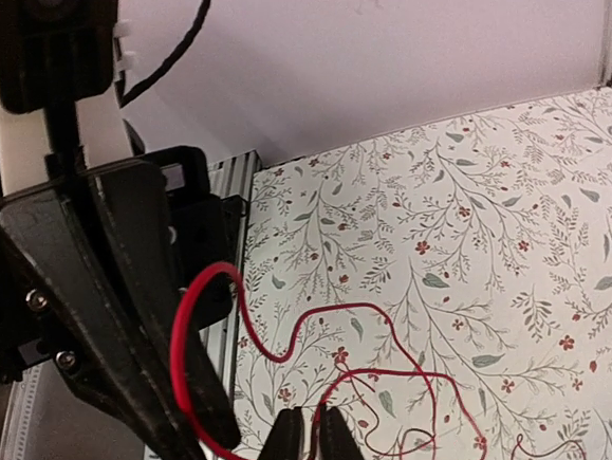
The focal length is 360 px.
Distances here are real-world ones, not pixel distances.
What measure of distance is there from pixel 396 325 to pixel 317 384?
109 millimetres

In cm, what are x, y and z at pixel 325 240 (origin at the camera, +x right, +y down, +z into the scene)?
(2.6, 1.4, 48.8)

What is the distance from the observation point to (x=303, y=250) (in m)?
0.49

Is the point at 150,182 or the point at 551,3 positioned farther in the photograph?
the point at 551,3

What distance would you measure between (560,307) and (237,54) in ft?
1.88

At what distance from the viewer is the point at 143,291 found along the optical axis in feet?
0.21

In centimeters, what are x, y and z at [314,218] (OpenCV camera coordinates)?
(1.2, -1.7, 51.9)

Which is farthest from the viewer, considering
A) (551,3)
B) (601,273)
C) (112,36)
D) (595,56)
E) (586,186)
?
(595,56)

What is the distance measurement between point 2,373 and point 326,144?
25.14 inches

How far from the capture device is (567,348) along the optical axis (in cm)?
28.8

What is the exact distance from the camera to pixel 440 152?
51.0cm

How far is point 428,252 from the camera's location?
0.42 meters

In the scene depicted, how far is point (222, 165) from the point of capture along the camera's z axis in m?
0.69

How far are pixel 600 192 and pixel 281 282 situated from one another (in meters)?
0.45

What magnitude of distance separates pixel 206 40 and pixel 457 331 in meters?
0.54

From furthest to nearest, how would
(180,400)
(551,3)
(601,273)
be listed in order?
1. (551,3)
2. (601,273)
3. (180,400)

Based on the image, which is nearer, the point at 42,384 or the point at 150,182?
the point at 150,182

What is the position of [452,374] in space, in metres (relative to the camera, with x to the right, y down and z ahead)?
(0.149, 0.146, 0.324)

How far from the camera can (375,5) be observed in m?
0.46

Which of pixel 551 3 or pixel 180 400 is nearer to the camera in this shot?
pixel 180 400

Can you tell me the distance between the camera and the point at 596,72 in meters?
0.50

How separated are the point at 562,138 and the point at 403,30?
298mm

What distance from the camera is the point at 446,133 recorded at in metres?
0.53
